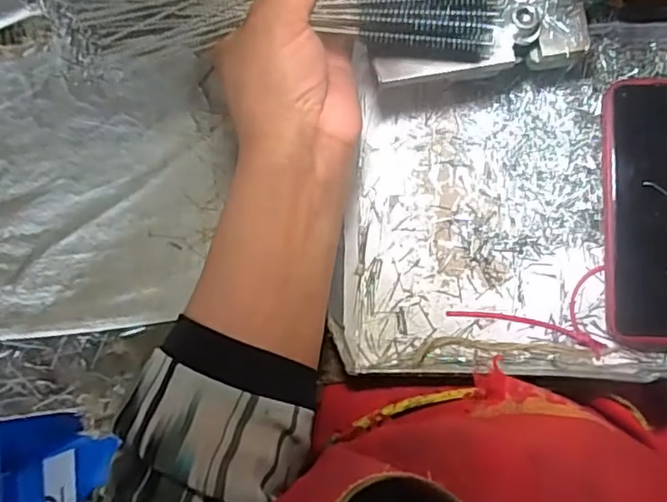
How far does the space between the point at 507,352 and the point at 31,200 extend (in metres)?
0.318

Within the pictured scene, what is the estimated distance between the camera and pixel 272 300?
0.921 feet

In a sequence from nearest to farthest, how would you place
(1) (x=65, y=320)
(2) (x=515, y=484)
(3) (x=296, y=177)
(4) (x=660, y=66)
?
1. (2) (x=515, y=484)
2. (3) (x=296, y=177)
3. (4) (x=660, y=66)
4. (1) (x=65, y=320)

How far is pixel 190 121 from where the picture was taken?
1.287 ft

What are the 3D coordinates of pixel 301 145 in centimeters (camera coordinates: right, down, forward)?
(-1.4, -5.0, 27.0)

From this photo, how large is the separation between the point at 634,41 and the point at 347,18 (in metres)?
0.191

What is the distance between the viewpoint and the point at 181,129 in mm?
393

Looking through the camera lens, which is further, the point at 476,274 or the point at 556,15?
the point at 476,274

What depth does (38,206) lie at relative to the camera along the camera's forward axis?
39.8cm

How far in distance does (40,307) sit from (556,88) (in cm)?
35.5

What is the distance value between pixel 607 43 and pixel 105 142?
33.0cm

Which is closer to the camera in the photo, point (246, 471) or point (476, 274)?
point (246, 471)

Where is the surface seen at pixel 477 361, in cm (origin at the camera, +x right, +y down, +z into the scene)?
(9.0, 6.8, 35.3)

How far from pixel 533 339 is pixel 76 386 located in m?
0.288

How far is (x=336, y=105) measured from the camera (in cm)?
27.8

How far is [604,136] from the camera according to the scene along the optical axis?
337 millimetres

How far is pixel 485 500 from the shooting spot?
0.761 ft

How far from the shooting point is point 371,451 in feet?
0.895

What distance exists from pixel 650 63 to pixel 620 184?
8.4 cm

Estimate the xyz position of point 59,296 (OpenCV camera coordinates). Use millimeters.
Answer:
(-171, 27, 395)

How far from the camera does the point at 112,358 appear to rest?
0.387m

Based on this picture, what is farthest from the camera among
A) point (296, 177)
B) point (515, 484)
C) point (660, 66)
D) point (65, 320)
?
point (65, 320)
